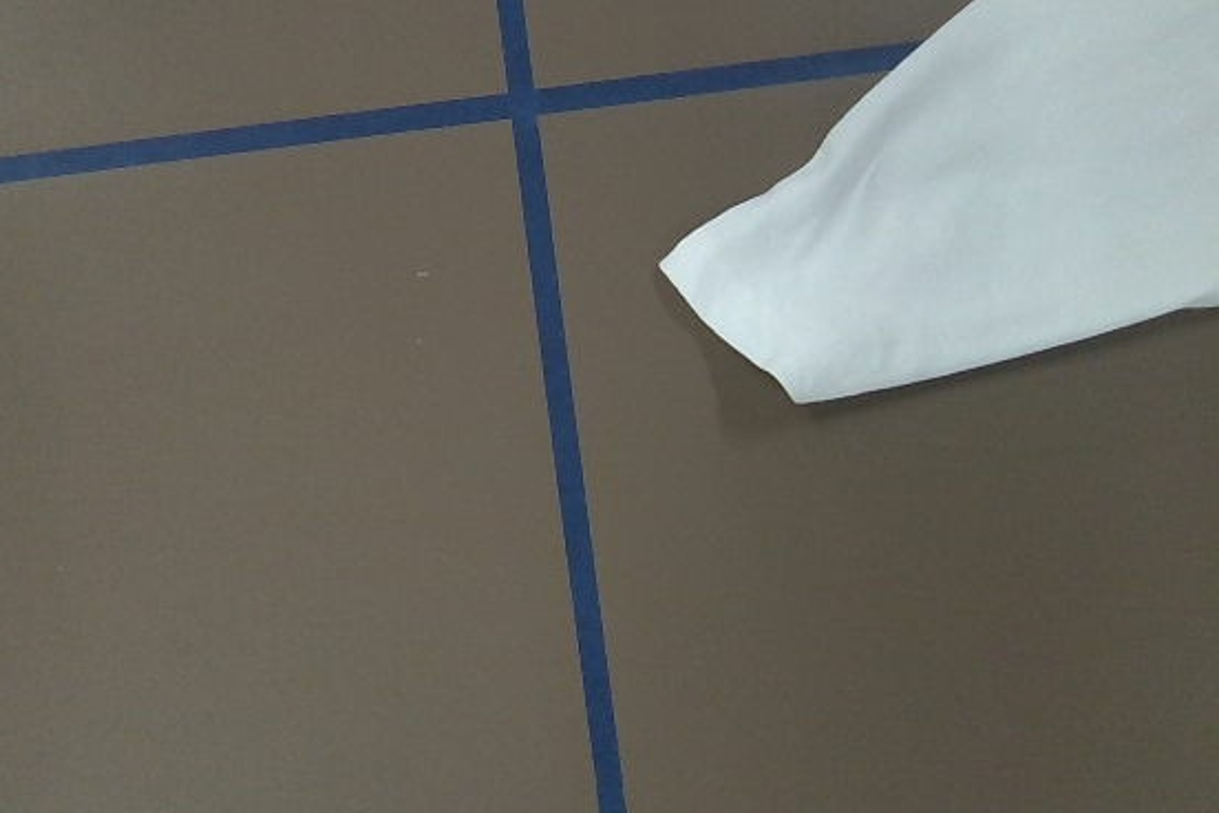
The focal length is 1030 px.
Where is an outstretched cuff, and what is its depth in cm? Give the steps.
Position in the image: (952, 217)
Opposite edges: (925, 40), (1154, 318)
Span in the image = √((1154 - 925)² + (318 - 40)²) = 360 px
Actual span ≈ 13.3 cm
Depth = focal length × actual span / span in the image = 1030 × 13.3 / 360 = 38.1 cm
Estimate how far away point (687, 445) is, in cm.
38.5
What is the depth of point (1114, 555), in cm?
38.1
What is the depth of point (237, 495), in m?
0.385
